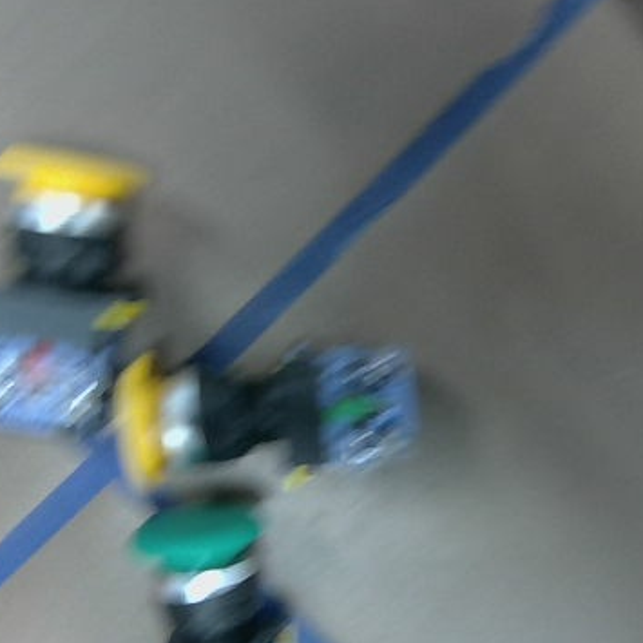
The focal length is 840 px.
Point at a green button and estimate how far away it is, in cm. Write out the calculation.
Pixel: (198, 547)
Opposite edges: (132, 544), (262, 530)
Size in the image = sqrt((262 - 132)^2 + (544 - 530)^2) = 131 px
Actual size: about 3.9 cm
Depth = focal length * actual size / size in the image = 840 * 3.9 / 131 = 25.0 cm
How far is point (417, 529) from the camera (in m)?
0.271
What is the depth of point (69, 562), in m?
0.264
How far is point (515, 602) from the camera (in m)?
0.275
